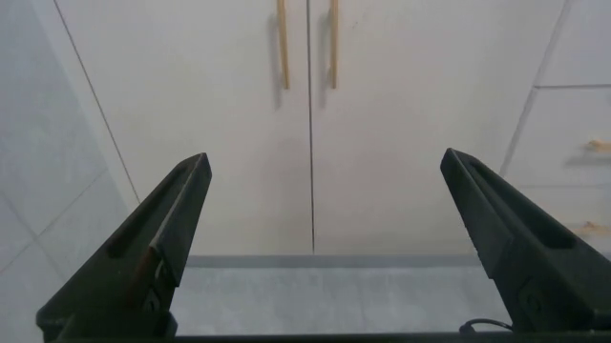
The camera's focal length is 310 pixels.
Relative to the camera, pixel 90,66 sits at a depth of 0.529m.
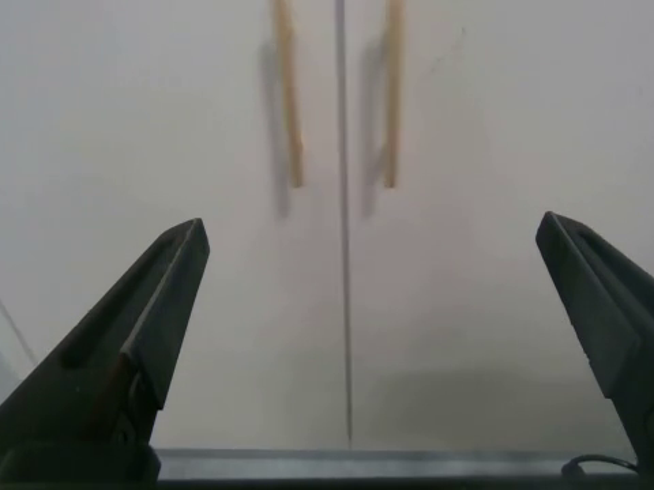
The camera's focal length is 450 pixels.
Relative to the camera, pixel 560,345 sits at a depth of 0.528m.
